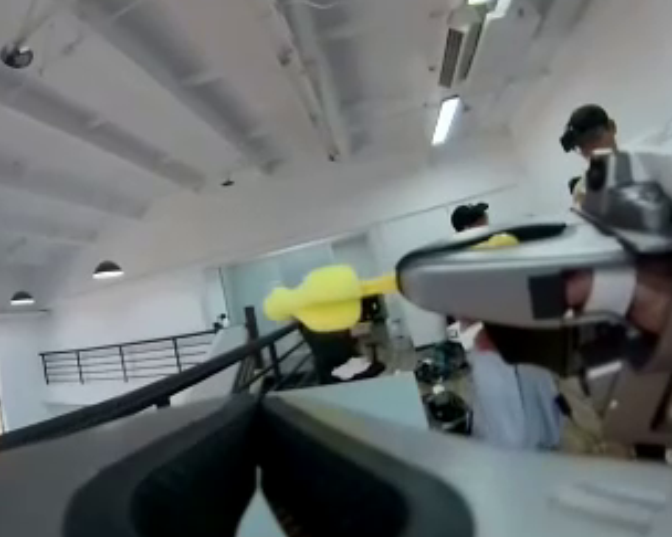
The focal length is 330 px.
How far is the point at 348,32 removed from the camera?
9.566 ft

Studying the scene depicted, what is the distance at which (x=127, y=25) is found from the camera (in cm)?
204.9

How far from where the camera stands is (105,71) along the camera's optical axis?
240.8 centimetres

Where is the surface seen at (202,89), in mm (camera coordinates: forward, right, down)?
(3275, -1474, -2084)

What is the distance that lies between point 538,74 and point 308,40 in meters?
3.362

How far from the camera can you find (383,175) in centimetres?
549.7

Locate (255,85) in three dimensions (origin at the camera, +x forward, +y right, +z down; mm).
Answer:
(3530, -888, -2204)

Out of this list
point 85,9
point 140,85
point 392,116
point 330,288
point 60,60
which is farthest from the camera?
point 392,116

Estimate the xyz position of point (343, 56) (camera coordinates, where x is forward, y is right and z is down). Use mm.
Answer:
(3319, 184, -2341)

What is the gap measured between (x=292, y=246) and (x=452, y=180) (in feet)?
9.317

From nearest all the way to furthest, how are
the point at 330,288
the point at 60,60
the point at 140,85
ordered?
the point at 330,288
the point at 60,60
the point at 140,85

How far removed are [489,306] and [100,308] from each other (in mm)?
6935

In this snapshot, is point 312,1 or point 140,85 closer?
point 312,1

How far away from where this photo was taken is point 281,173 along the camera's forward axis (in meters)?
5.519

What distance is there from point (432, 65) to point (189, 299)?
5.218 meters

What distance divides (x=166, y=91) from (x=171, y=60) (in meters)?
0.357

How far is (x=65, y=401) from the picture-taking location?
512.1 centimetres

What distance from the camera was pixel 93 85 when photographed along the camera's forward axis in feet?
8.229

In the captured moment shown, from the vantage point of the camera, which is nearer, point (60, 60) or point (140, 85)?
point (60, 60)

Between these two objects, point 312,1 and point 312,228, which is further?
point 312,228

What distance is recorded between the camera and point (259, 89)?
3.650 m

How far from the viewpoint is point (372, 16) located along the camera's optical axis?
2.803m

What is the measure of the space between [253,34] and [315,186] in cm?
297.6
